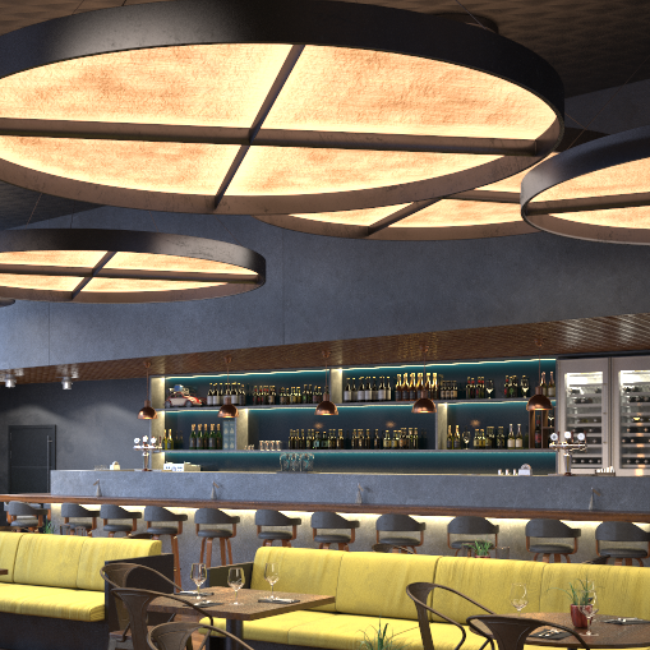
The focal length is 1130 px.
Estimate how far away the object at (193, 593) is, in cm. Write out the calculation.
Opposite edges: (180, 595), (214, 592)
Physical size ≈ 20.5 cm
Size in the image = √((214 − 180)² + (595 − 592)²) = 34 px
Depth = focal length × physical size / size in the image = 1130 × 20.5 / 34 = 681.3 cm
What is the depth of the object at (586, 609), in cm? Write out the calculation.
Opposite edges: (589, 584), (589, 634)
Physical size ≈ 23.8 cm
Size in the image = 634 − 584 = 50 px
Depth = focal length × physical size / size in the image = 1130 × 23.8 / 50 = 537.9 cm
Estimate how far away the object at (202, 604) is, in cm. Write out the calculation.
Opposite edges: (185, 605), (220, 602)
Physical size ≈ 19.9 cm
Size in the image = √((220 − 185)² + (605 − 602)²) = 35 px
Depth = focal length × physical size / size in the image = 1130 × 19.9 / 35 = 642.5 cm
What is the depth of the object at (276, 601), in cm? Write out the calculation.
Opposite edges: (257, 598), (299, 602)
Physical size ≈ 24.1 cm
Size in the image = √((299 − 257)² + (602 − 598)²) = 42 px
Depth = focal length × physical size / size in the image = 1130 × 24.1 / 42 = 648.4 cm
